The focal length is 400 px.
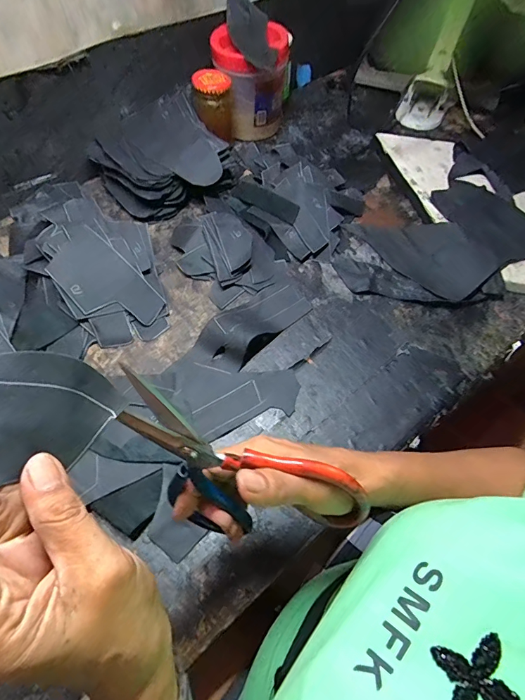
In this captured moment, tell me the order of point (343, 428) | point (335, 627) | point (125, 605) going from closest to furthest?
point (125, 605) < point (335, 627) < point (343, 428)

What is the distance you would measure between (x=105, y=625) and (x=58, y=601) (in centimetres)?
2.2

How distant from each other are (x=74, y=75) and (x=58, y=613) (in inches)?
26.29

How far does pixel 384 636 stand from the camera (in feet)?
0.706

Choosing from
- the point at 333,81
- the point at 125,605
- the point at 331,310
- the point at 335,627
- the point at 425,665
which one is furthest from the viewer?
the point at 333,81

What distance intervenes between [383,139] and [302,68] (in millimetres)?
267

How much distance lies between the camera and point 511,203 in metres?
0.591

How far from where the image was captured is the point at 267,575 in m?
0.364

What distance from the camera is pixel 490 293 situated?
0.530 m

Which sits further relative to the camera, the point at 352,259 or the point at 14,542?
the point at 352,259

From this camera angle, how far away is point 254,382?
461 millimetres

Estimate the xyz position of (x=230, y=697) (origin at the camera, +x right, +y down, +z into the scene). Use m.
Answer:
(-0.030, 0.329, 0.377)

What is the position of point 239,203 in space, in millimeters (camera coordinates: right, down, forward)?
(-36, -228, 618)

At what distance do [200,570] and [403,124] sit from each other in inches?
31.71

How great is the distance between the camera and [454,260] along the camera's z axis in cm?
56.1

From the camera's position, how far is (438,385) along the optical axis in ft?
1.539

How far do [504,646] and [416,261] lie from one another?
1.563 feet

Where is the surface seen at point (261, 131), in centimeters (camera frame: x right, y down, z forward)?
(-0.2, -38.8, 70.7)

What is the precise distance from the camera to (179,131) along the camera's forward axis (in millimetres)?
599

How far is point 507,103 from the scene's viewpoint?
0.712 meters

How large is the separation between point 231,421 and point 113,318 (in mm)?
199

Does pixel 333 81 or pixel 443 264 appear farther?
pixel 333 81

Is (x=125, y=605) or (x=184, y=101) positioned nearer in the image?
(x=125, y=605)
